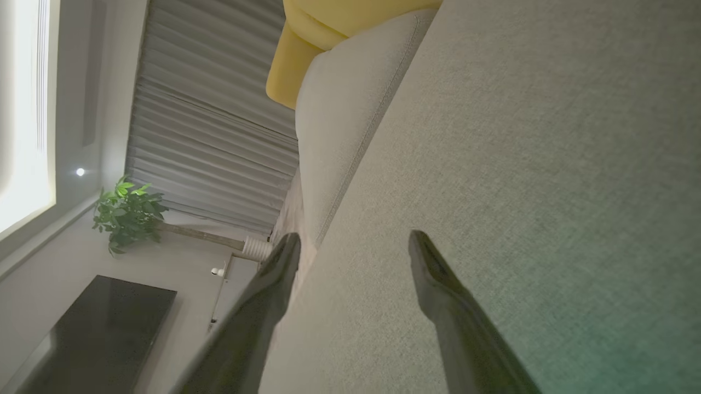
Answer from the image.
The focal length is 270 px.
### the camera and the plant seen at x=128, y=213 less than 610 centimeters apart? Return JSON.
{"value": true}

